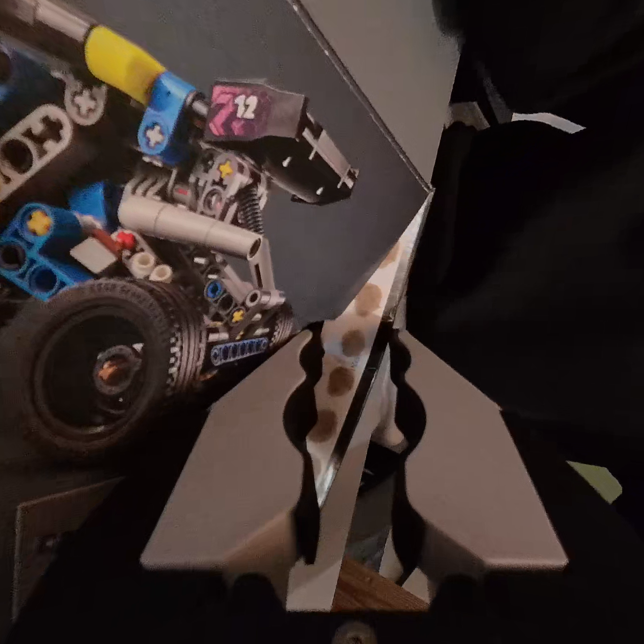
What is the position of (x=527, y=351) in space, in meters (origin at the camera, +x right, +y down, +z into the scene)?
(0.202, 0.030, 0.365)

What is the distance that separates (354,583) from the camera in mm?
802

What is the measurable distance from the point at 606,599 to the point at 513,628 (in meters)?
0.02

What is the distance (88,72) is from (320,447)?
0.376 feet

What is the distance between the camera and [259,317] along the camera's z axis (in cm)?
11.6

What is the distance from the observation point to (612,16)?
8.06 inches

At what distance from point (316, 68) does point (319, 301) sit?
0.06m

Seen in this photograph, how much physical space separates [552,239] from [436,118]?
0.15 meters

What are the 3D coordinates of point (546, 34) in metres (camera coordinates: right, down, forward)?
(0.120, -0.149, 0.221)

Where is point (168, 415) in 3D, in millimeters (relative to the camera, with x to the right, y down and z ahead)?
(-35, 23, 93)

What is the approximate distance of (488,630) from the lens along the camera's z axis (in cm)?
4.4

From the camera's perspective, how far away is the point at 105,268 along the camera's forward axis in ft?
0.24

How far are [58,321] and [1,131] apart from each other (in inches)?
1.07

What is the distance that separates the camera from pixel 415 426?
0.317 ft

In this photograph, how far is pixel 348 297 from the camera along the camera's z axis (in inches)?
5.60

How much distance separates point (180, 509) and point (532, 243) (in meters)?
0.38

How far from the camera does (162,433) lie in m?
0.09

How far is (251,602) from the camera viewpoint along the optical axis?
0.05 m
